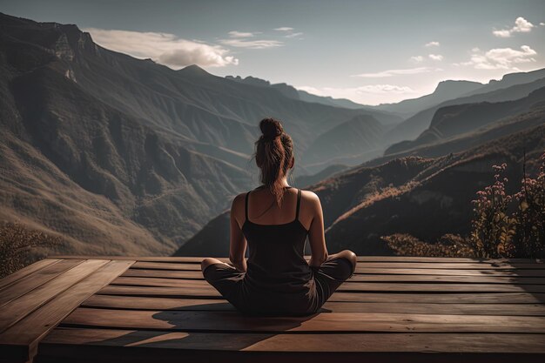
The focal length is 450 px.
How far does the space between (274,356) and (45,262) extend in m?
3.31

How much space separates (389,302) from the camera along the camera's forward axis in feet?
11.6

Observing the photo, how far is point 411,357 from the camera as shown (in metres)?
2.54

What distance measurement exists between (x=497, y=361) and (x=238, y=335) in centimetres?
151

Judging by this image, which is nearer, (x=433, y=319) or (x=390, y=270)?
(x=433, y=319)

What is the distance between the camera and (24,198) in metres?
78.9

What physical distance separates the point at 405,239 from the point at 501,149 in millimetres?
11595

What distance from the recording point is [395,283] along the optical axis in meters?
4.10

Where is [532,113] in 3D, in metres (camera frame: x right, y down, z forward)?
(31.68, -8.28, 54.97)

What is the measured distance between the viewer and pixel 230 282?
333cm

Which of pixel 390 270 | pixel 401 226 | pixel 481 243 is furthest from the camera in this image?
pixel 401 226

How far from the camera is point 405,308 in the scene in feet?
11.0

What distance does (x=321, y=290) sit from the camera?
3258 millimetres

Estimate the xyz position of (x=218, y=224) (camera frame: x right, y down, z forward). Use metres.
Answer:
(-6.28, 5.00, 52.88)

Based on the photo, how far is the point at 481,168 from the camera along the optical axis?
78.6ft

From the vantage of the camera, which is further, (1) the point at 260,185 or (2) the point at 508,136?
(2) the point at 508,136

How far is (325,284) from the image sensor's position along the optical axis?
10.9 feet

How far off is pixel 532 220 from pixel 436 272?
212cm

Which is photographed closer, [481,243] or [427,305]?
[427,305]

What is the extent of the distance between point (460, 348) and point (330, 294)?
3.25 feet

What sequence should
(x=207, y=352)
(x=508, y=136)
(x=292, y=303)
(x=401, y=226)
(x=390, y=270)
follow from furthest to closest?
(x=508, y=136)
(x=401, y=226)
(x=390, y=270)
(x=292, y=303)
(x=207, y=352)

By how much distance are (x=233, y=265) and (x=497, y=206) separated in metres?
4.12

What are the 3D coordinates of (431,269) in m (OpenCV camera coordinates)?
(1.63, 0.90, 4.62)
